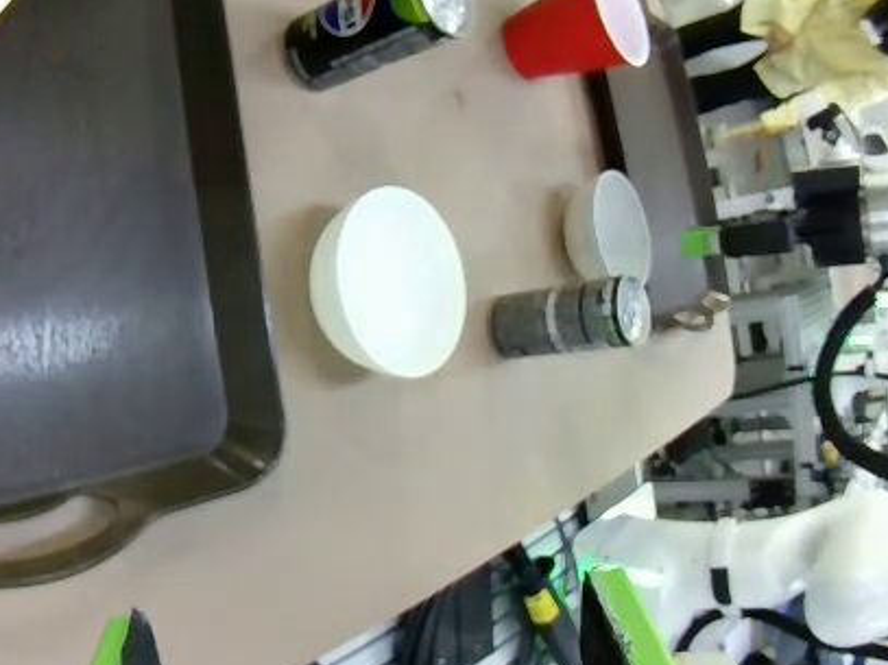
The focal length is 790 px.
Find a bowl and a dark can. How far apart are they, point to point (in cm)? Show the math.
Bowl: pixel (387, 262), depth ≈ 44.9 cm
Dark can: pixel (411, 9), depth ≈ 40.9 cm
Offset across the image ≈ 13.7 cm
Depth offset = 44.9 - 40.9 = 4.0 cm
Distance = √(offset across the image² + depth offset²) = √(13.7² + 4.0²) = 14.3 cm
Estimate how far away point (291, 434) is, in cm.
44.7
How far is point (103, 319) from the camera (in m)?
0.369
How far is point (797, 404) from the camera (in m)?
2.005
